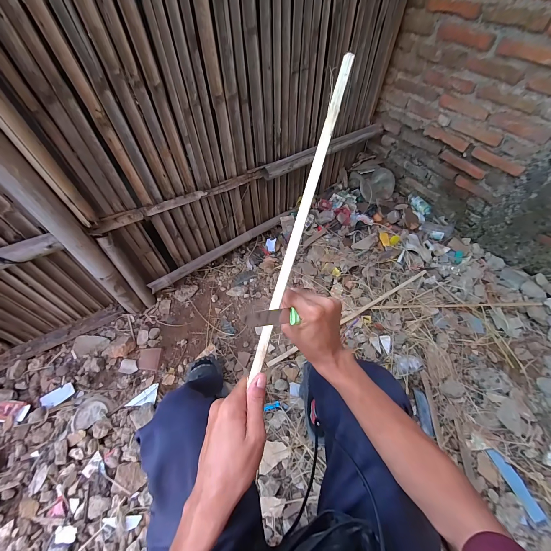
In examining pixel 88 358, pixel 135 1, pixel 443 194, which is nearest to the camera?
pixel 135 1

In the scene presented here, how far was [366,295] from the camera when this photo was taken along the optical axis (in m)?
1.171

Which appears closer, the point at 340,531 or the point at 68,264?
the point at 340,531

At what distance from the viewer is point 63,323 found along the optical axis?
1.072 meters

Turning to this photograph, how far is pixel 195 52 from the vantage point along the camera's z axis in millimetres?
740

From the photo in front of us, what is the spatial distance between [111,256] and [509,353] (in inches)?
62.80

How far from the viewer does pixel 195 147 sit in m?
0.906

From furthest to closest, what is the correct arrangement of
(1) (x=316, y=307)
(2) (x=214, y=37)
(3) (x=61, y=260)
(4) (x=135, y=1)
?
(3) (x=61, y=260) > (2) (x=214, y=37) > (4) (x=135, y=1) > (1) (x=316, y=307)

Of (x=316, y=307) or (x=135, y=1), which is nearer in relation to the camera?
(x=316, y=307)

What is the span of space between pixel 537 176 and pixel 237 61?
4.066 feet

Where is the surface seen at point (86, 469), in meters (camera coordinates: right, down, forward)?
(-0.602, 0.619, 0.822)

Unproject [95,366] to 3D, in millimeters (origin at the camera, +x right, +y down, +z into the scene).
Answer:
(-709, 359, 1018)

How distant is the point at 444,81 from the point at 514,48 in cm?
24.9

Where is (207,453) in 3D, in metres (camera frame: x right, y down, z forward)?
(-0.075, 0.195, 0.284)

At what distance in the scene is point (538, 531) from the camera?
0.740 metres

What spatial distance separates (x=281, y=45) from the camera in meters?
0.876

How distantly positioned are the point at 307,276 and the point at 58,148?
3.173 feet

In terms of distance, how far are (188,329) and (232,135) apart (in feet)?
2.637

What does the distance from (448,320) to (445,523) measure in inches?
37.78

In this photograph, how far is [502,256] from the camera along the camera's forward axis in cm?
127.0

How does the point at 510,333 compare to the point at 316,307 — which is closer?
the point at 316,307

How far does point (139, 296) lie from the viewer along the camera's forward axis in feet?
3.660

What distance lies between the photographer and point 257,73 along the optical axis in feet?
2.895
